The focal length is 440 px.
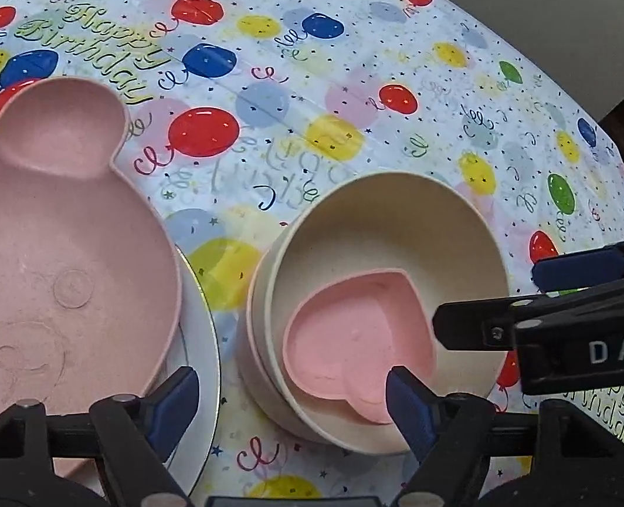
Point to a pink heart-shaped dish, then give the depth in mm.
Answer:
(356, 330), 185 mm

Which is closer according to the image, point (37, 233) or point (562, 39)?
point (37, 233)

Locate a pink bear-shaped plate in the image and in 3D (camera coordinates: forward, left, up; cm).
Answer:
(4, 279), at (17.7, 15.0, -1.1)

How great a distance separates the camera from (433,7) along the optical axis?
488 mm

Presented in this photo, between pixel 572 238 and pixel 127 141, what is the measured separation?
1.324 ft

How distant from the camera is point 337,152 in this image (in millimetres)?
315

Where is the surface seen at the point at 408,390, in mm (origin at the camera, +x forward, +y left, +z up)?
(115, -27, -37)

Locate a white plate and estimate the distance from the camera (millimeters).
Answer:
(204,349), 193 millimeters

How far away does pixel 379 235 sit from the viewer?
0.188 m

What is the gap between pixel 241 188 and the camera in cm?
27.5

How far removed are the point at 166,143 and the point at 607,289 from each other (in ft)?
0.850

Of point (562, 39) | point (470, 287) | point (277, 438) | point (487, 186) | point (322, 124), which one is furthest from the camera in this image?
point (562, 39)

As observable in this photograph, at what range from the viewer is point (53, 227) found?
0.635 ft

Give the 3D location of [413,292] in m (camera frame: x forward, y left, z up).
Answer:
(0.192, -0.045, -0.017)

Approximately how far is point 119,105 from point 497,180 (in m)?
0.317

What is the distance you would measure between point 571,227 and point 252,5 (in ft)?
1.257

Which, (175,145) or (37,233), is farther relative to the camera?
(175,145)

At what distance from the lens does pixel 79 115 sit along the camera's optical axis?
20.4 cm

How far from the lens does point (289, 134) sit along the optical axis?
12.15 inches

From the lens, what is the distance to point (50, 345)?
6.93 inches
